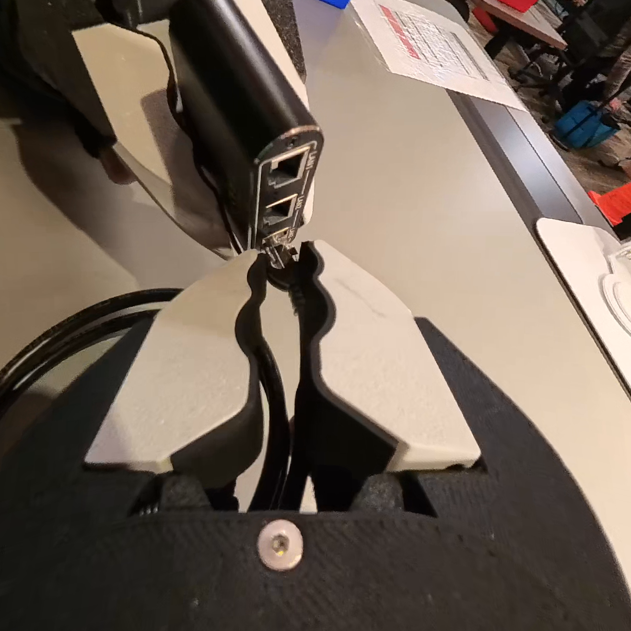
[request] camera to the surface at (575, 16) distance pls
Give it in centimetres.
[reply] About 314.4 cm
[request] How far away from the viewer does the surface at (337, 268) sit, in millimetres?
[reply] About 113 mm
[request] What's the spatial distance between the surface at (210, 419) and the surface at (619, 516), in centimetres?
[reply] About 32.1 cm
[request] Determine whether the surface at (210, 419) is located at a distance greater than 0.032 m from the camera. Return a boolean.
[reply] True
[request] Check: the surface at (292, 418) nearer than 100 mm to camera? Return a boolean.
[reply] False
